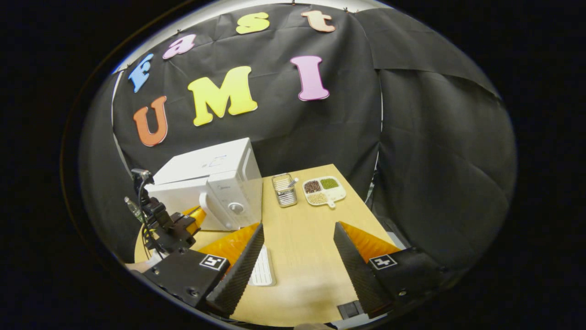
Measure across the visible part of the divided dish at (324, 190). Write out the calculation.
Physical size ≈ 16.3 cm
Edges: (305, 197), (345, 189)
Size in pixels = √((345 − 305)² + (197 − 189)²) = 41 px
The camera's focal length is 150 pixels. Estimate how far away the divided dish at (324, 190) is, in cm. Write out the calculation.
Distance from the camera = focal length × physical size ÷ size in pixels = 150 × 16.3 ÷ 41 = 59.6 cm
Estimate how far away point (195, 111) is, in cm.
60.5
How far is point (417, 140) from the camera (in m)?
0.55
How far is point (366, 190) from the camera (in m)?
1.04
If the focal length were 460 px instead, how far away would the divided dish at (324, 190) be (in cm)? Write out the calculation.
Distance from the camera = focal length × physical size ÷ size in pixels = 460 × 16.3 ÷ 41 = 182.9 cm
